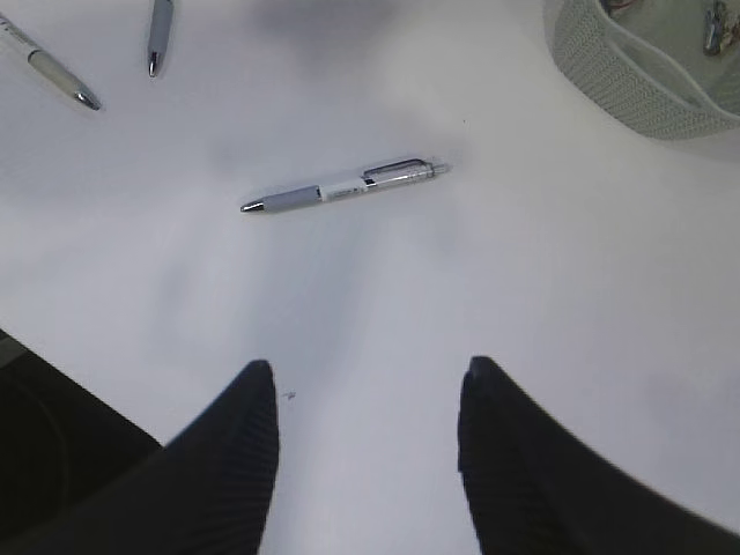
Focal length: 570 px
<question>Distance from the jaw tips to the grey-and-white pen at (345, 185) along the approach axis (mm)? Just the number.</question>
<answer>281</answer>
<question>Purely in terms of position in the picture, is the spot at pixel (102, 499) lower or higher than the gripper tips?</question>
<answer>lower</answer>
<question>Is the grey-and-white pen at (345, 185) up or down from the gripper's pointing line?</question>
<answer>down</answer>
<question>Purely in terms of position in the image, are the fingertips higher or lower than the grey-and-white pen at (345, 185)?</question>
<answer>lower</answer>
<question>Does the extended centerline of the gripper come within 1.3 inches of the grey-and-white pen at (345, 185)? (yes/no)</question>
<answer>no</answer>
